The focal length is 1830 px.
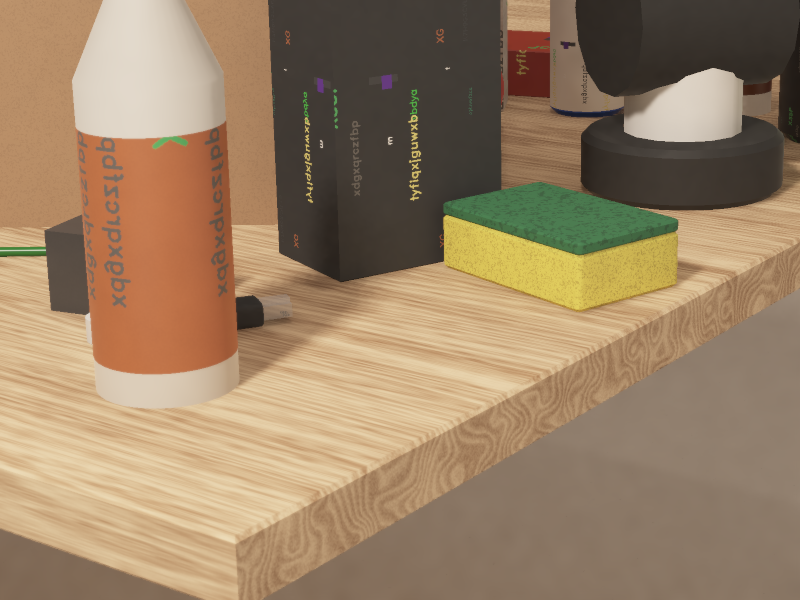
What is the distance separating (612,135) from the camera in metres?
1.068

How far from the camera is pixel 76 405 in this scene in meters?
0.764

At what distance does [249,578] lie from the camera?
2.121 ft

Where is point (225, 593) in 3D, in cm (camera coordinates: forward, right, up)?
(64.7, -6.2, -10.4)

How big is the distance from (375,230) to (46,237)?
164 millimetres

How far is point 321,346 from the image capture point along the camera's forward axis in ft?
2.719

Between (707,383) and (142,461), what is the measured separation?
7.165 feet

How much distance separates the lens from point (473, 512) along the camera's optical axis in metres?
2.377

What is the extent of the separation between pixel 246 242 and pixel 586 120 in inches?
14.25

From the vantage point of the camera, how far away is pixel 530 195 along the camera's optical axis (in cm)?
94.2

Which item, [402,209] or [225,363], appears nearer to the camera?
[225,363]

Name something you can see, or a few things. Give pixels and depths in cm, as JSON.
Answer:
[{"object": "sponge", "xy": [561, 245], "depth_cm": 86.4}]

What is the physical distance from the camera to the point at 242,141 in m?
1.016

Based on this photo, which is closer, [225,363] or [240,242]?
[225,363]

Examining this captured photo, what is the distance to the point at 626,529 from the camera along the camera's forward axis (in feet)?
7.602

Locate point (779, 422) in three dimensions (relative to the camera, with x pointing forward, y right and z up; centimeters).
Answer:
(265.2, 54.9, -17.7)

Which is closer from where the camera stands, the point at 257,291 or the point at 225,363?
the point at 225,363

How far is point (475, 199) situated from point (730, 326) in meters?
0.144
